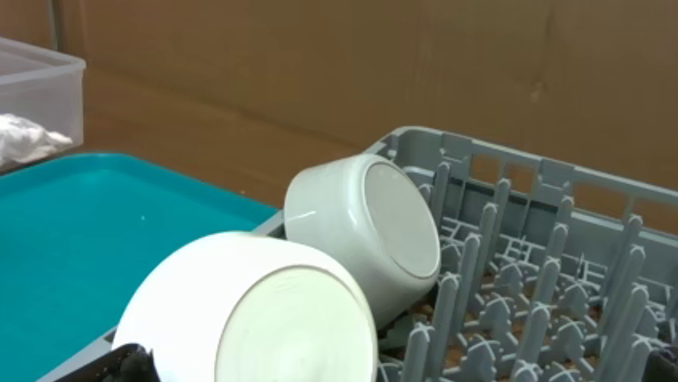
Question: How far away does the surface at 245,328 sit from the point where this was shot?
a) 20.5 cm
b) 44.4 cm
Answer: a

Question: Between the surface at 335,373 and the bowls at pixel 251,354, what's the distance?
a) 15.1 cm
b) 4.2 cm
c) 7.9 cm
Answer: b

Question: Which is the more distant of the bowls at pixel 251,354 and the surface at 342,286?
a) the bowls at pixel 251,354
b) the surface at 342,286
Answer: b

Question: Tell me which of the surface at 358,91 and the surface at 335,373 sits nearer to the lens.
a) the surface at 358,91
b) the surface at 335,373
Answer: b

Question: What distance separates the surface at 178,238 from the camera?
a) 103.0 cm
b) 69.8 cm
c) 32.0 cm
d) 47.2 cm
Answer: d

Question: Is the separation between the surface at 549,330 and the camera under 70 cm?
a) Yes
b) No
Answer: a

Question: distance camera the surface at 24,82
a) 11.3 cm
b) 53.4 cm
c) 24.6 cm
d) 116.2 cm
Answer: b

